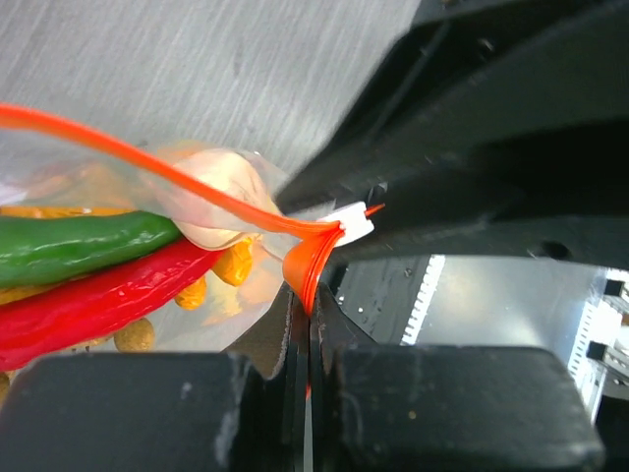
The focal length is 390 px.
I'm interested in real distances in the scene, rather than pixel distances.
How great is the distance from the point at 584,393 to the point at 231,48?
29.98 inches

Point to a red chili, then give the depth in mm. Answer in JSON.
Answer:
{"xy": [98, 295], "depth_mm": 207}

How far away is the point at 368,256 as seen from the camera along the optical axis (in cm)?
13.7

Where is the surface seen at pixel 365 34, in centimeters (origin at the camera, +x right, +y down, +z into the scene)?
(5.3, -21.9, 41.3)

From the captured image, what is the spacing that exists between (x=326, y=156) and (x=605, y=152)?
79mm

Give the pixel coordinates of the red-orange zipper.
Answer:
[197,192]

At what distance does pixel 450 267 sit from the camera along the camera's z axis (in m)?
0.486

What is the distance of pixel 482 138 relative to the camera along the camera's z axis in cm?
9.4

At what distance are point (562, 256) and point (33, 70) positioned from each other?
0.348 m

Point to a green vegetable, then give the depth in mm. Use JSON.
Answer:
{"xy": [79, 246], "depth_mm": 201}

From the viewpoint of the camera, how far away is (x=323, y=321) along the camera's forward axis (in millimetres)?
98

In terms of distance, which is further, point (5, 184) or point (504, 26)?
point (5, 184)

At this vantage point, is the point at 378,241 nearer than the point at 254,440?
No

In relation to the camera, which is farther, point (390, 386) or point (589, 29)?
point (589, 29)

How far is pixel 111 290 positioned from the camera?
20.9 cm

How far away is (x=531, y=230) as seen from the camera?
10.5 cm

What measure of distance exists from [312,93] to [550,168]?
0.313 meters

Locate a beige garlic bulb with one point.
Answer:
(221, 177)

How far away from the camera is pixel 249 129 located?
0.356 m

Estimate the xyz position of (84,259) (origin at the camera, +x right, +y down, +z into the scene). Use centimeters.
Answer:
(-12.3, 1.1, 20.3)

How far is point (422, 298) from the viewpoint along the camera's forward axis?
0.461 metres
